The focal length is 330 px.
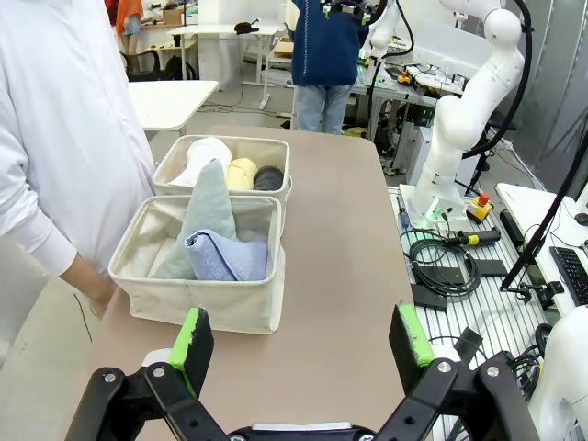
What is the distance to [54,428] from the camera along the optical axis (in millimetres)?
968

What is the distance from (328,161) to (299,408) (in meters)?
0.730

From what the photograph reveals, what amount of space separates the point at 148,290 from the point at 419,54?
2390mm

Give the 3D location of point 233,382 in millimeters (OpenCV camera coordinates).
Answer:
(-94, 252, 486)

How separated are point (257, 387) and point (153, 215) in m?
0.392

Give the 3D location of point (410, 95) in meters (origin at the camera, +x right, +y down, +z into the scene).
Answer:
(0.799, -0.878, 2.057)

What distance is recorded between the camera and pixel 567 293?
755 millimetres

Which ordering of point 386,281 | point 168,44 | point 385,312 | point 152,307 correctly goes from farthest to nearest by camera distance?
point 168,44, point 386,281, point 385,312, point 152,307

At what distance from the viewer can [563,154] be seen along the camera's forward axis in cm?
238.4

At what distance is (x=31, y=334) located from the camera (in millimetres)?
1293

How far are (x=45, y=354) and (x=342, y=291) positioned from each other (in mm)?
1535

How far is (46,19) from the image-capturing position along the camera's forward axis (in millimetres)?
398

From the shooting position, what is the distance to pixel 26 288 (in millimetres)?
1487

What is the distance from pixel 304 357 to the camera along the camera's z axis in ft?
1.741

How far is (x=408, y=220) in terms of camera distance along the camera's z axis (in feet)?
3.409

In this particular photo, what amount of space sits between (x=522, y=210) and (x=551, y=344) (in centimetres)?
85.1

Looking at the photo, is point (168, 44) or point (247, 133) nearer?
point (247, 133)

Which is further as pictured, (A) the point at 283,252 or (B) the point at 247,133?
(B) the point at 247,133

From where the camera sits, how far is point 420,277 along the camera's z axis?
33.69 inches

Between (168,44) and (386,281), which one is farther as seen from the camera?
(168,44)

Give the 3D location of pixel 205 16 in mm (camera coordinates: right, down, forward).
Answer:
(-956, -2271, 3079)

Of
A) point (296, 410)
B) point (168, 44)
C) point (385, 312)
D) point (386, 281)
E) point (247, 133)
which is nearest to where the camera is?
point (296, 410)

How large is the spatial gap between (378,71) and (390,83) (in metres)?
0.135
